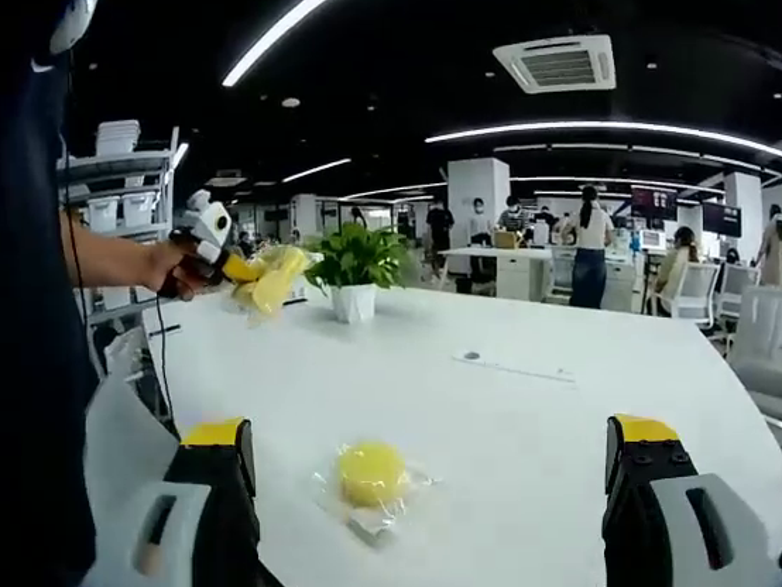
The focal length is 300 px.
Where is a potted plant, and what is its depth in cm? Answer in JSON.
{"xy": [360, 261], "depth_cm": 88.1}
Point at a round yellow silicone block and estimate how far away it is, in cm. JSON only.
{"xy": [373, 467], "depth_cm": 28.7}
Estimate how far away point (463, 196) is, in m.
5.310
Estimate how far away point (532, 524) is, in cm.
23.2
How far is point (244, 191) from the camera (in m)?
5.146
